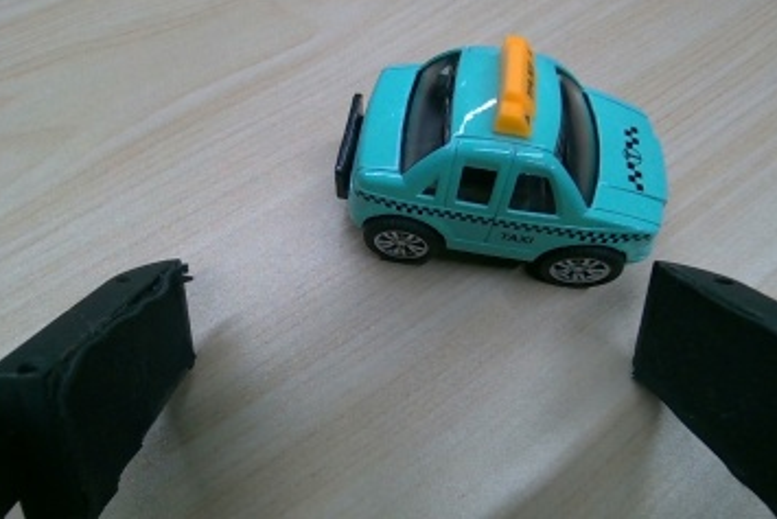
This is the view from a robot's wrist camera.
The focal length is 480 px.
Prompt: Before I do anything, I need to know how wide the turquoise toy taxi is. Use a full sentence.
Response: The width across the turquoise toy taxi works out to 1.6 inches.

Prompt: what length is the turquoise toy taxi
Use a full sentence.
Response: A ruler laid along the turquoise toy taxi would read about 2.7 inches.

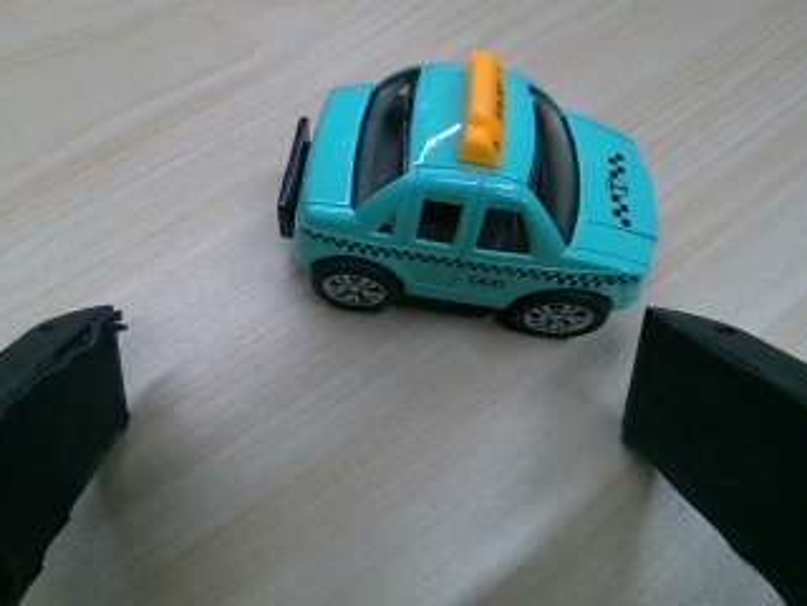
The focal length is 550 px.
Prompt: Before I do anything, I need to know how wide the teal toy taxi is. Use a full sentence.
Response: The width across the teal toy taxi works out to 1.7 inches.

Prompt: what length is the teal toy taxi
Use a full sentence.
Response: A ruler laid along the teal toy taxi would read about 2.6 inches.

